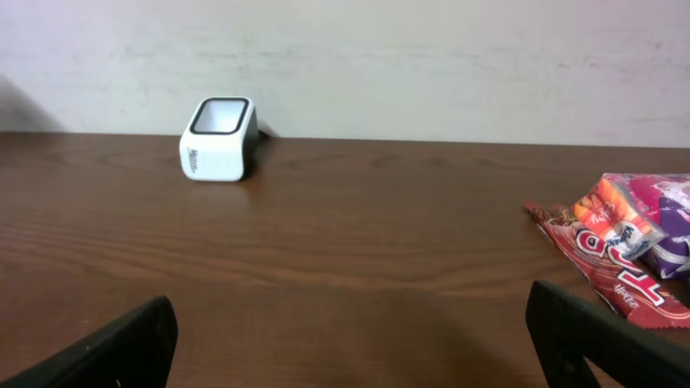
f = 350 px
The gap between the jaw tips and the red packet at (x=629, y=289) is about 0.310 meters.
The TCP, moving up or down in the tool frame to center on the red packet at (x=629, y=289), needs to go 0.121 meters down.
